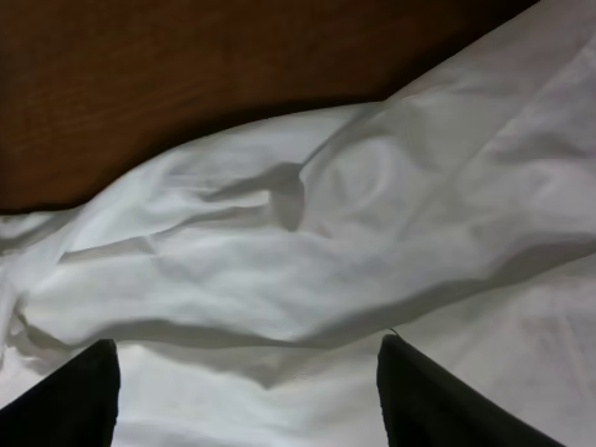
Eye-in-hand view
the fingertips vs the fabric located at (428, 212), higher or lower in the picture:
lower
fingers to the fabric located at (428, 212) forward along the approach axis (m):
0.123
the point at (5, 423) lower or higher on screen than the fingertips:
lower
